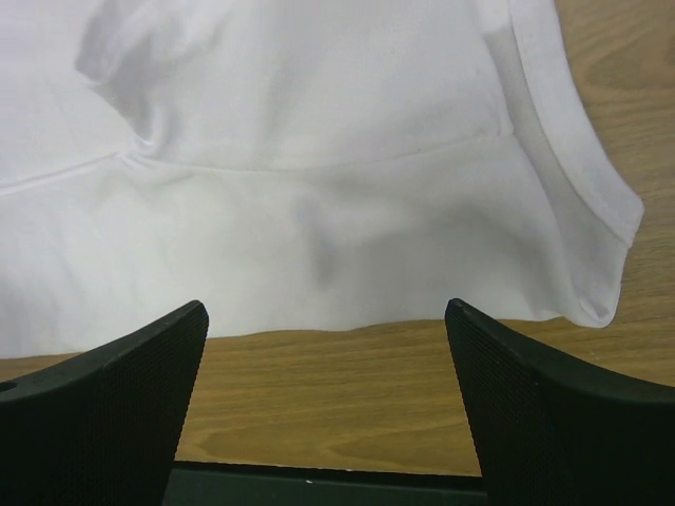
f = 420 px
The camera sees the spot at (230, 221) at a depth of 220 millimeters.
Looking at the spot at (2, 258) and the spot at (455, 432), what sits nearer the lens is the spot at (455, 432).
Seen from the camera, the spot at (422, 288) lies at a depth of 198 millimeters.
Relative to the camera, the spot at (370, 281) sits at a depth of 206 millimeters.
